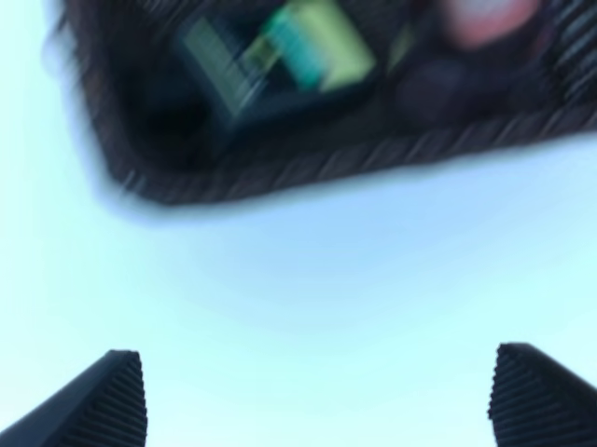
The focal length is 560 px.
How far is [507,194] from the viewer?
330 mm

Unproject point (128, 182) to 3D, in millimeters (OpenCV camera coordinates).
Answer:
(-100, -25, 324)

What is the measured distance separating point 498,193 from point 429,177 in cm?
4.0

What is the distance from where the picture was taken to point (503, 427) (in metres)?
0.118

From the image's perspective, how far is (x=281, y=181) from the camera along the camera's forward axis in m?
0.327

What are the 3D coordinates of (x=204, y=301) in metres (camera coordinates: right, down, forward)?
(-0.056, 0.043, 0.325)

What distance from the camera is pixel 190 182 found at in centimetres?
32.2

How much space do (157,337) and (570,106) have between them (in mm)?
270

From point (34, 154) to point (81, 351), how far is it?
0.120 metres

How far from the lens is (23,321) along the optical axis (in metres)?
0.325

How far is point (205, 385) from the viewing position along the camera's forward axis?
0.319 meters

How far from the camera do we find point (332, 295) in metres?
0.324

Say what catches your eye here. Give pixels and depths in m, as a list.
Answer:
- dark basket [309, 159]: 0.325 m

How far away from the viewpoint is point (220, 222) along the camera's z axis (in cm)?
33.1

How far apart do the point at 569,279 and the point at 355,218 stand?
12.5cm
